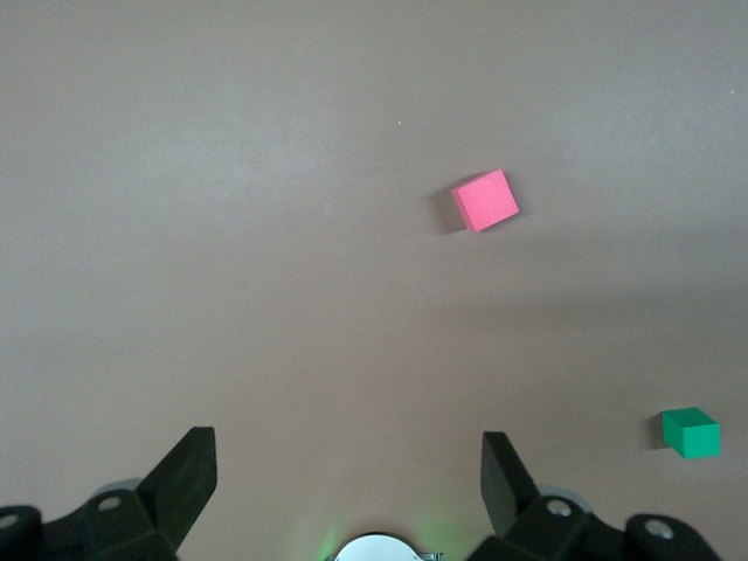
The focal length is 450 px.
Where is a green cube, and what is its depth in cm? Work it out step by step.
Position in the image: (690, 431)
Edge pixels: (689, 408), (692, 458)
Apparent size = √((692 - 689)² + (458 - 408)²) = 50 px
True size ≈ 7.1 cm
Distance from the camera = focal length × true size / apparent size = 450 × 7.1 / 50 = 63.9 cm
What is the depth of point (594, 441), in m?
0.690
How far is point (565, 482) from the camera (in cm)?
70.5
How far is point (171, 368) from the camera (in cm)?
68.5
